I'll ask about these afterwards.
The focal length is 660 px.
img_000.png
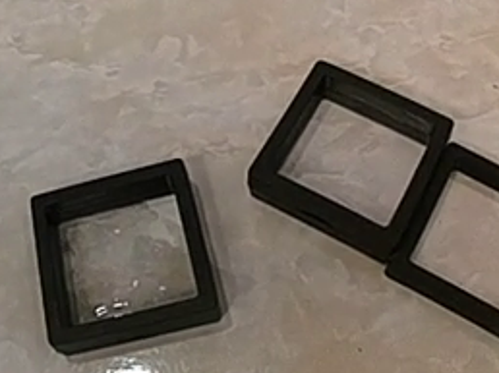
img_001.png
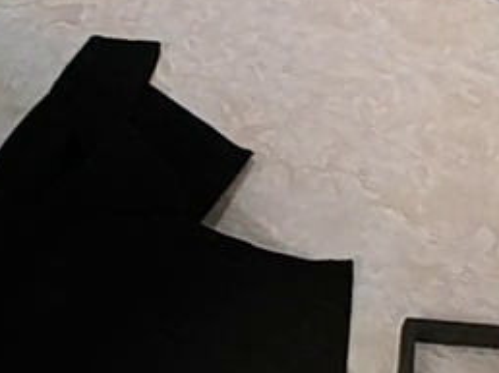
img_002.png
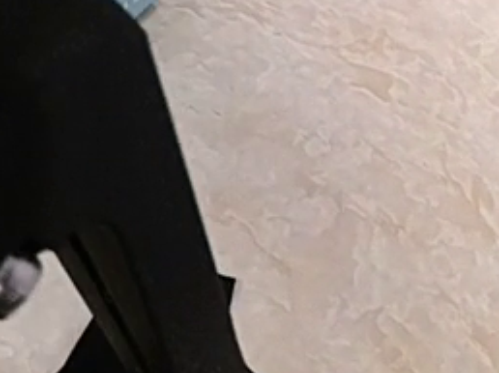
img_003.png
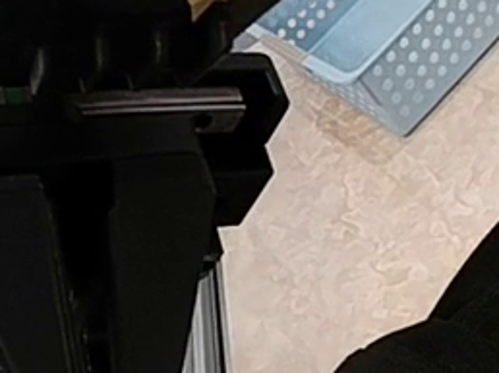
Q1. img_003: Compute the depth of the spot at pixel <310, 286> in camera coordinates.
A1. 48.3 centimetres.

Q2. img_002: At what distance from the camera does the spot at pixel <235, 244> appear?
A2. 37.6 centimetres.

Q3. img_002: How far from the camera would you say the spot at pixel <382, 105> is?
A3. 45.2 centimetres from the camera.

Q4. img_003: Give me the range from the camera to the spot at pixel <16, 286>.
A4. 10.3 centimetres.

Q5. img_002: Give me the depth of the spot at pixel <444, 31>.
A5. It's roughly 50.7 centimetres from the lens.

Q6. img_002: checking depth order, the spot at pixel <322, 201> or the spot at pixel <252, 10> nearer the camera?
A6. The spot at pixel <322, 201> is closest.

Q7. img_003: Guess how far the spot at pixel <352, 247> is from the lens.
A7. Around 48.0 centimetres.

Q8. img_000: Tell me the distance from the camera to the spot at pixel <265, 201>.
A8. Estimated at 28.7 centimetres.

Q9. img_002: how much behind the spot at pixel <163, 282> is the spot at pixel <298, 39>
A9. It's 42.2 centimetres deeper.

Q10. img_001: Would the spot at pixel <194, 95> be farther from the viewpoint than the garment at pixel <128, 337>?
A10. yep

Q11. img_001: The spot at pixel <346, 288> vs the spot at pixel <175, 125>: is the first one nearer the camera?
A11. yep

